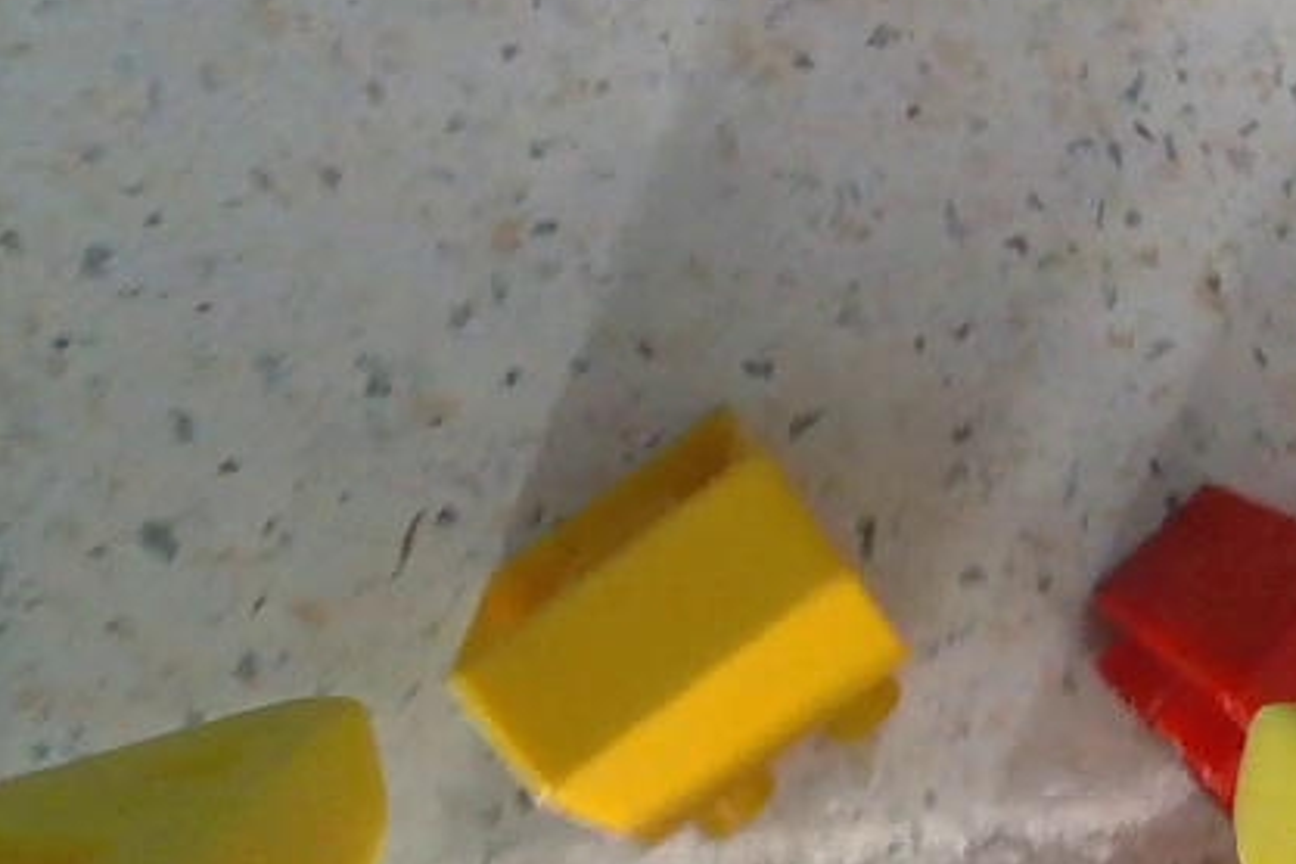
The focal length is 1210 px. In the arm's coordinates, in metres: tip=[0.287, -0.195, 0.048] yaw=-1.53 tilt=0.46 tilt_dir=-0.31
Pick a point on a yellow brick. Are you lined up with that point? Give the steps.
Yellow brick: pixel (688, 626)
Where the gripper would land: (784, 712)
Gap right in the image ≈ -0.009 m
Gap up in the image ≈ 0.009 m
Image right, in the arm's axes = (cos(yaw), sin(yaw)) = (cos(-1.53), sin(-1.53)) = (0.041, -0.999)
Image up, in the arm's axes = (-sin(yaw), cos(yaw)) = (0.999, 0.041)
Move = gap right * image right + gap up * image up = -0.009 * (0.041, -0.999) + 0.009 * (0.999, 0.041) = (0.009, 0.009) m
Target = tip + move = (0.287, -0.195) + (0.009, 0.009) = (0.296, -0.186) m
Length of the move = sqrt(0.009^2 + 0.009^2) = 0.013 m
Lined up (within 0.02 m)? 0.013 < 0.02, so yes
